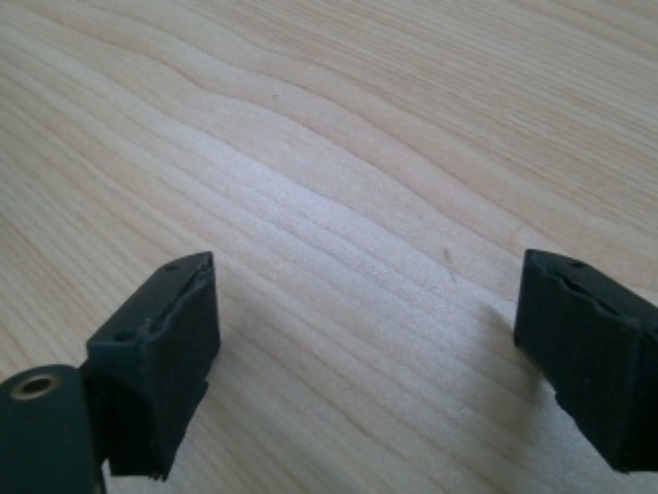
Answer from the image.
Judging from the image, how far is pixel column 624, row 398 from pixel column 496, row 103, in inches? Round it. Spell it out.
four inches
Between pixel column 375, row 27 and pixel column 42, row 126, how far is it, in inches? Round it. Spell it out.
five inches
Depth-wise, which is further back, pixel column 624, row 398 or pixel column 42, row 126?
pixel column 42, row 126
In this picture, how far from the camera is pixel column 97, row 318, in inches? Round it. Spell it out.
four inches
